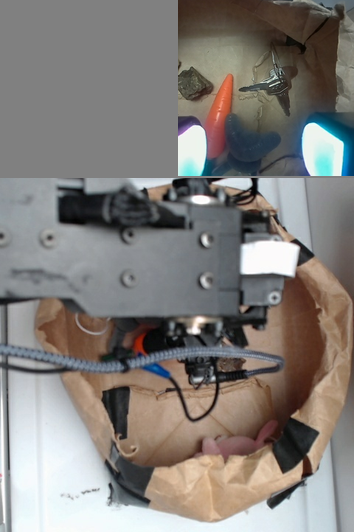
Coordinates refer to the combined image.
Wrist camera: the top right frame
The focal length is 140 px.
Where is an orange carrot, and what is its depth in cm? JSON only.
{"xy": [220, 112], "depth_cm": 15.5}
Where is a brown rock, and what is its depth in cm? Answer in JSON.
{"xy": [192, 83], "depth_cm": 14.6}
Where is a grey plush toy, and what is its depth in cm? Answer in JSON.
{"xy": [251, 139], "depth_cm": 13.5}
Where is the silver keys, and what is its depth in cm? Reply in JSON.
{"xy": [273, 84], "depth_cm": 18.6}
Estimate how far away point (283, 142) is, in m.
0.185
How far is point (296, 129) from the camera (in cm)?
19.0
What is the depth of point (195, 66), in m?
0.170
